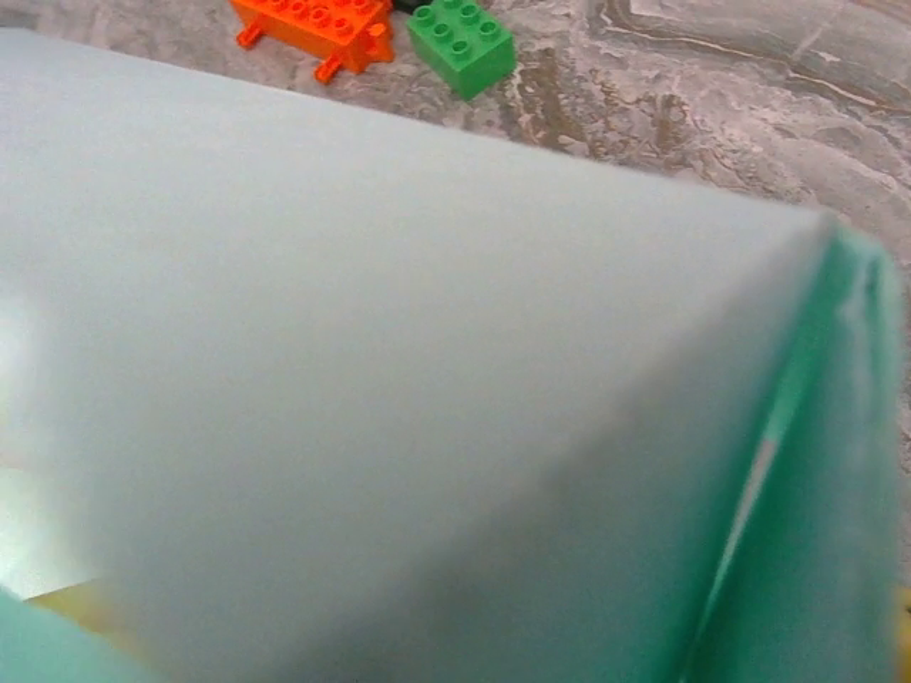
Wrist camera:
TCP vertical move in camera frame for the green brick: up
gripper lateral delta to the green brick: right: 4 millimeters
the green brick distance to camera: 257 millimeters
